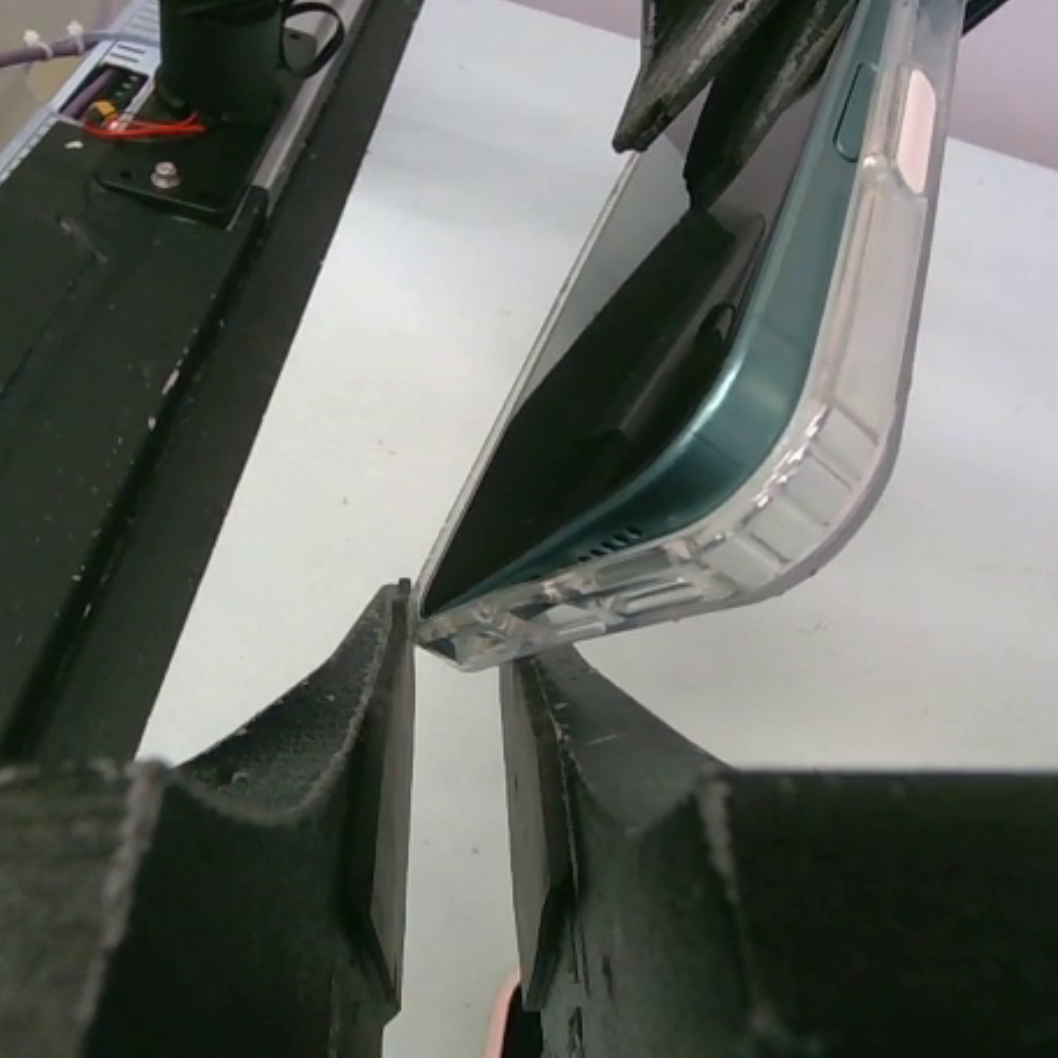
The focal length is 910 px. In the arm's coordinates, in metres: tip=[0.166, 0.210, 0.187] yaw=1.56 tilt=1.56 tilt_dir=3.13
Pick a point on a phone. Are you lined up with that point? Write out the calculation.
Phone: pixel (692, 444)
Going straight down, the gripper lands at: (322, 894)
Error right in the picture ≈ 0.001 m
Error up in the picture ≈ -0.027 m (as if seen from straight overhead; perspective puts the point's pixel above the landing spot)
Picture right, in the arm's axes = (cos(yaw), sin(yaw)) = (cos(1.56), sin(1.56)) = (0.011, 1.000)
Picture up, in the arm's axes = (-sin(yaw), cos(yaw)) = (-1.000, 0.011)
Move = error right * picture right + error up * picture up = 0.001 * (0.011, 1.000) + (-0.027) * (-1.000, 0.011) = (0.027, 0.001) m
New position = tip + move = (0.166, 0.210) + (0.027, 0.001) = (0.193, 0.211) m
Length of the move = sqrt(0.027^2 + 0.001^2) = 0.027 m
Lined up (within 0.02 m)? 0.027 >= 0.02, so no
